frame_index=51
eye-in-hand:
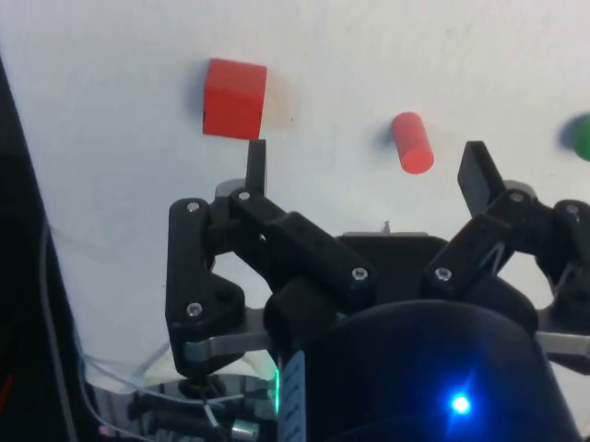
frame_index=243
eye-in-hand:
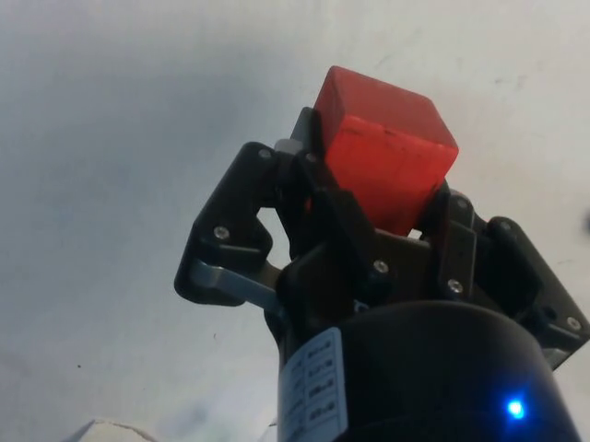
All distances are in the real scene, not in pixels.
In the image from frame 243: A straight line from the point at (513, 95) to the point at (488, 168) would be 0.060 meters long.
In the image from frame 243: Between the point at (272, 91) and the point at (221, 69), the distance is 0.036 meters.
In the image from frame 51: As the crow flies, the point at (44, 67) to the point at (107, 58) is 0.058 meters.
